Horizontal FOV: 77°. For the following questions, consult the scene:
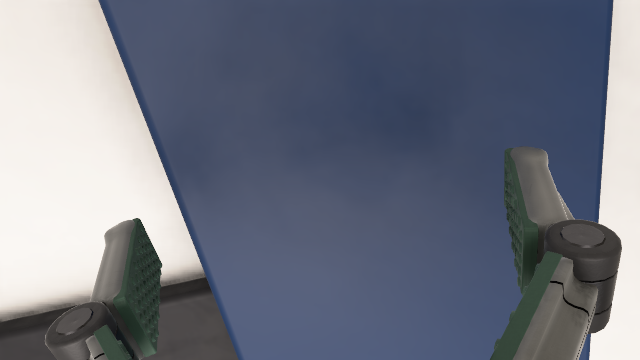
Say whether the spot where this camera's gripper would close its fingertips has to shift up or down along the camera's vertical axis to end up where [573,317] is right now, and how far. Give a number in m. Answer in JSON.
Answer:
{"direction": "down", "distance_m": 0.018}

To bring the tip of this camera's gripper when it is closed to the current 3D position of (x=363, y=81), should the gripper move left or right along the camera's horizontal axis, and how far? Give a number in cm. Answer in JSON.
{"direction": "right", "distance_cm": 1.9}

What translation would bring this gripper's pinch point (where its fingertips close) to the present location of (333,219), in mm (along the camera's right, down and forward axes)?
(6, 9, 50)

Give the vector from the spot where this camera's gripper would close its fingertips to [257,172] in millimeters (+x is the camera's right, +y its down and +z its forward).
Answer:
(-31, -15, 37)

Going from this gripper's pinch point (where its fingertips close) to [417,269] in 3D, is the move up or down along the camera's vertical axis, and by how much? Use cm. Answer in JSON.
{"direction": "down", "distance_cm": 3.8}

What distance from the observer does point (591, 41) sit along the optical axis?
0.603 ft

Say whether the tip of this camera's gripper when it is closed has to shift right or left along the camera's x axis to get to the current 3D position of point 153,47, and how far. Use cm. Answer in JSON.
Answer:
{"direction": "left", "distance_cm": 7.1}

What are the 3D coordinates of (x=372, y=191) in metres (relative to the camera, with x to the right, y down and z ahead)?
(0.027, 0.006, 0.204)

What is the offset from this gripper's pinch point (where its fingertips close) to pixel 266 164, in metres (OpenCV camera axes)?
(-0.026, -0.019, 0.036)

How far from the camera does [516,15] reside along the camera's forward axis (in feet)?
0.581

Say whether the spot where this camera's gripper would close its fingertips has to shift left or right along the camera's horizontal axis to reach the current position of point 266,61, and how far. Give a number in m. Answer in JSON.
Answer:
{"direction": "left", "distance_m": 0.024}

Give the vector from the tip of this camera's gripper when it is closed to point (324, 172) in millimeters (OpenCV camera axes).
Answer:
(2, -15, 40)

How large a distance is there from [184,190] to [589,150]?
0.669ft

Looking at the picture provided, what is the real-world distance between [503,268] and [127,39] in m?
0.222

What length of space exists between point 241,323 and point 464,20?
193 millimetres

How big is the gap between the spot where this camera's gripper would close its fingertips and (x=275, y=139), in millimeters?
49

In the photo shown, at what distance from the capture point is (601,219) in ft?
0.930

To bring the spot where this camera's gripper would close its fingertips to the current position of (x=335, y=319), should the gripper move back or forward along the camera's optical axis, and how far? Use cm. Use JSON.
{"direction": "forward", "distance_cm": 7.5}

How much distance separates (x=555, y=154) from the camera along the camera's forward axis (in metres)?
0.204

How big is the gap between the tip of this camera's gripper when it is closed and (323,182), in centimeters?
4.3
